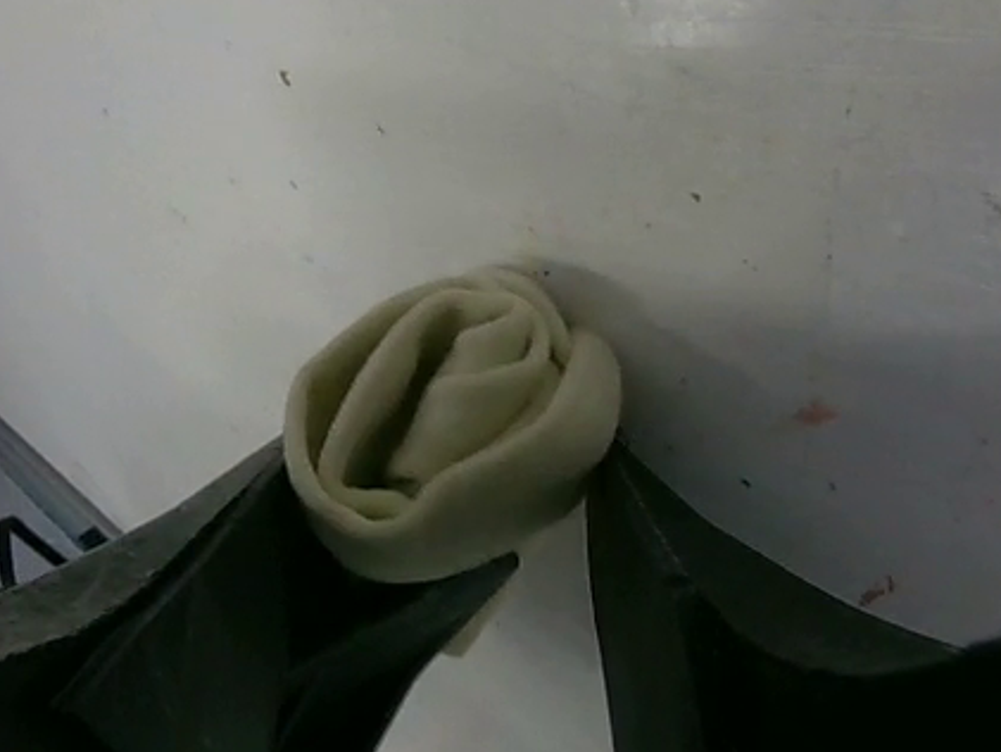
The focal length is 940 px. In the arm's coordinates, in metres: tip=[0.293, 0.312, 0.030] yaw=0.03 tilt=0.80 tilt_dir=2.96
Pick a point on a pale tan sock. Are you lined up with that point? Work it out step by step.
Pale tan sock: at (452, 415)
Spot straight below the gripper: (525, 401)
Offset right in the picture ≈ 0.010 m (measured parallel to the ground, though from here the point appears left of the landing spot)
Offset up in the picture ≈ 0.022 m
Picture right, in the arm's axes = (cos(yaw), sin(yaw)) = (cos(0.03), sin(0.03)) = (1.000, 0.030)
Picture up, in the arm's axes = (-sin(yaw), cos(yaw)) = (-0.030, 1.000)
Move = offset right × picture right + offset up × picture up = 0.010 × (1.000, 0.030) + 0.022 × (-0.030, 1.000) = (0.009, 0.022) m
Goal = tip + move = (0.293, 0.312) + (0.009, 0.022) = (0.302, 0.334) m
Length of the move = √(0.009² + 0.022²) = 0.024 m
Lined up (within 0.02 m)? 0.024 ≥ 0.02, so no
